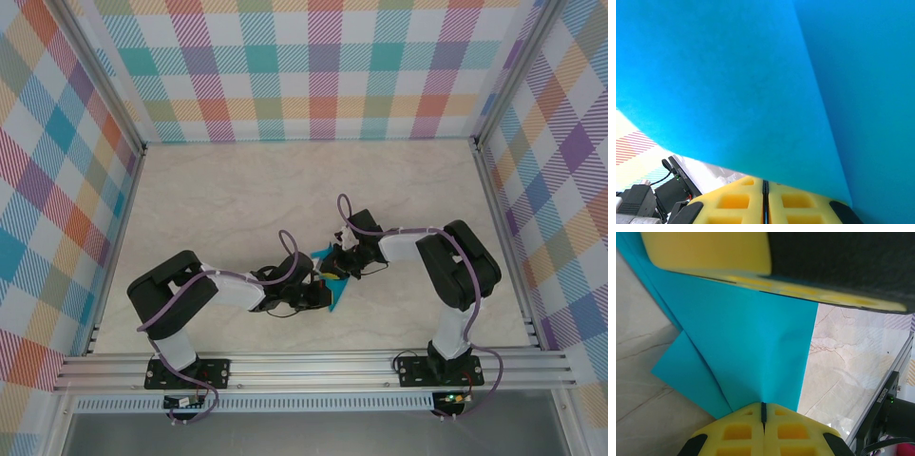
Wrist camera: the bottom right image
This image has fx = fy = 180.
- closest to lens, the surface at (808, 304) or the rail post @ (881, 378): The surface at (808, 304)
- Euclidean the rail post @ (881, 378)–the surface at (693, 325): 13 inches
- Euclidean the surface at (832, 374)–the surface at (884, 282): 6 inches
- range to the surface at (885, 344): 11 inches
- which farther the surface at (884, 282) or the surface at (822, 384): The surface at (822, 384)
- the surface at (833, 348) camera depth: 6 inches
